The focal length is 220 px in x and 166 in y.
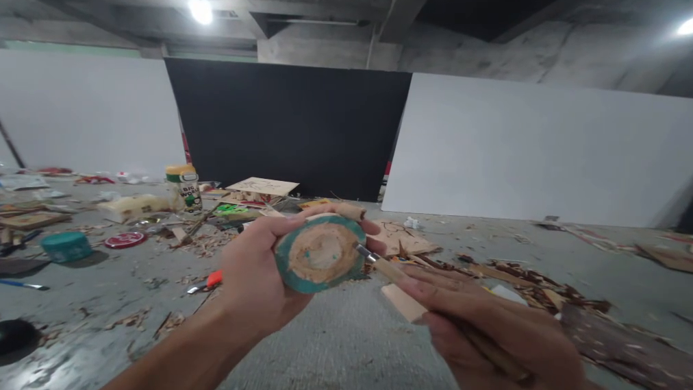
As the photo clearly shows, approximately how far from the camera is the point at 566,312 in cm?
40.7

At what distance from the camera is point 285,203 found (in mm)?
826

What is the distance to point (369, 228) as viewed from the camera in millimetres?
169

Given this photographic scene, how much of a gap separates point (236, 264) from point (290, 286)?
0.147ft

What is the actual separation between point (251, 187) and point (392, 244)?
0.538 m

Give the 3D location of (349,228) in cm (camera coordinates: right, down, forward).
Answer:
(0.2, 3.5, 16.4)

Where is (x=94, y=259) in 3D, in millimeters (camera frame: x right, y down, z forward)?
(-518, 177, 386)

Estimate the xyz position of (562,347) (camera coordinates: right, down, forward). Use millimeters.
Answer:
(102, 97, 108)

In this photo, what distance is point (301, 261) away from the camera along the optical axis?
0.143m

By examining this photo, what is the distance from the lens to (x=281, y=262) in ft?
0.440

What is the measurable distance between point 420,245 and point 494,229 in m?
0.385

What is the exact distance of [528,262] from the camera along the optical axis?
0.590m

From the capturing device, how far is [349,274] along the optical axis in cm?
16.0

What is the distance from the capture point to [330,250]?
153 millimetres

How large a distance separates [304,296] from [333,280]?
29 mm

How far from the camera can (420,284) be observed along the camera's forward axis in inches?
5.27
